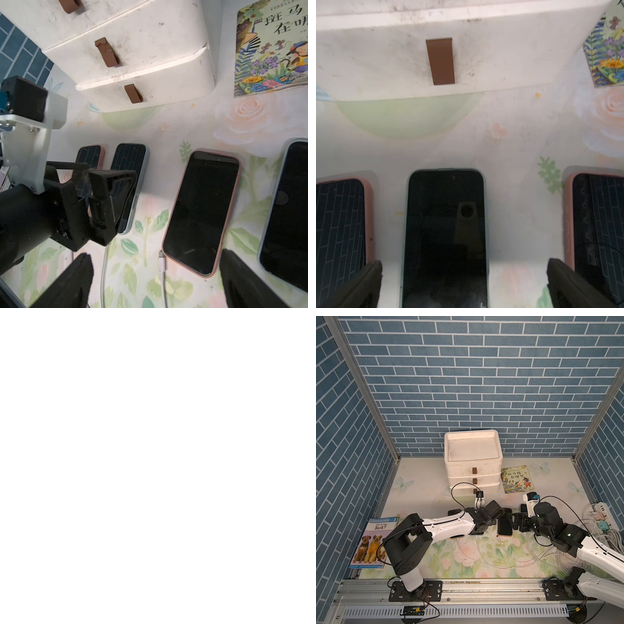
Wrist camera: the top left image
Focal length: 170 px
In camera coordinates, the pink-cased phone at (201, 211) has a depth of 23.7 cm.
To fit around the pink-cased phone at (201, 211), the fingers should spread 7.4 cm.
